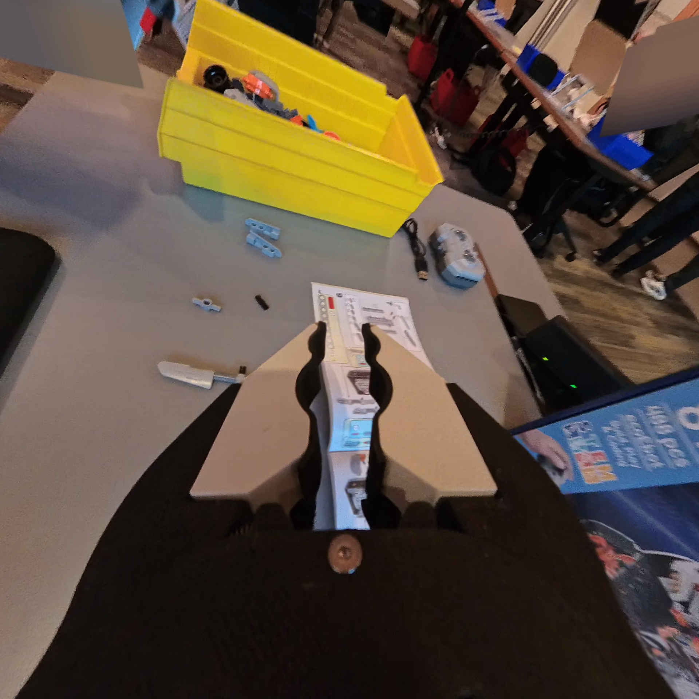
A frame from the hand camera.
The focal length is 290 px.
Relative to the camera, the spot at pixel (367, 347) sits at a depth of 0.126 meters.
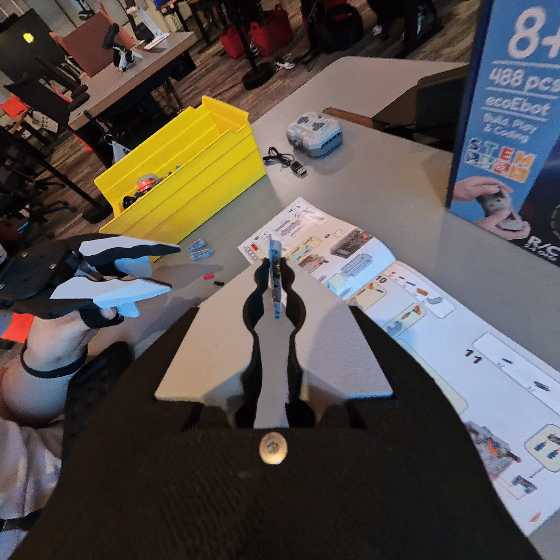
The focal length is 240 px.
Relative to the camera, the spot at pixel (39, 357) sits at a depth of 0.267 meters.
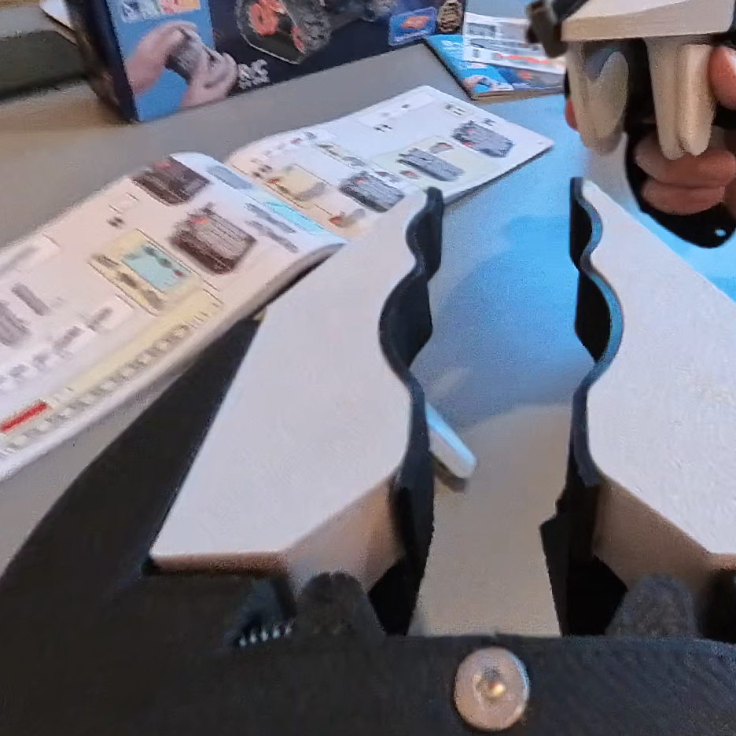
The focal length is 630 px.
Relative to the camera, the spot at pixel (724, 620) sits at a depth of 0.062 meters.
